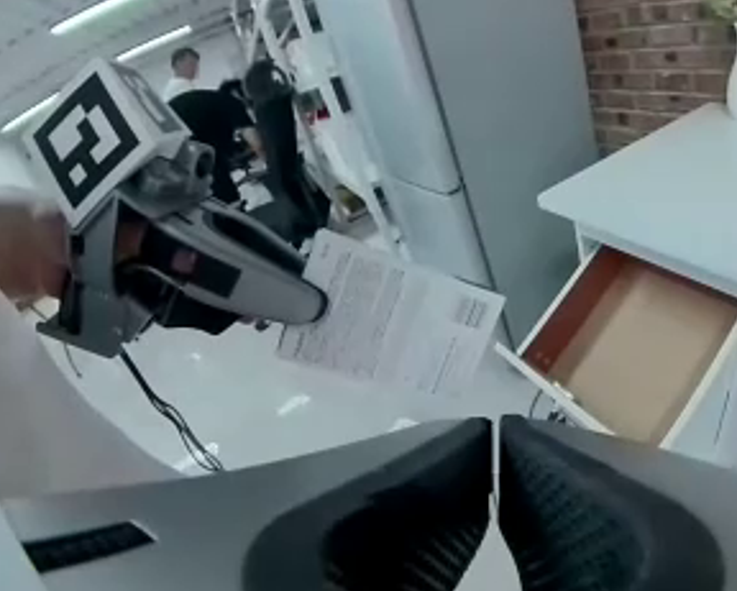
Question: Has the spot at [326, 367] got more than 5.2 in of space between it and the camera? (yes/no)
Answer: yes

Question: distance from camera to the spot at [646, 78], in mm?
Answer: 822 mm or so.

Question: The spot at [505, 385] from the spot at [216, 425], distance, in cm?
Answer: It comes to 133.5 cm.

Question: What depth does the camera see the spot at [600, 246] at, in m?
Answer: Roughly 0.642 m.

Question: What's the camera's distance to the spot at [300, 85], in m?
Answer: Depth: 1.773 m.

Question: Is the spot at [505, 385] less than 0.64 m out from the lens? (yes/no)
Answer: no

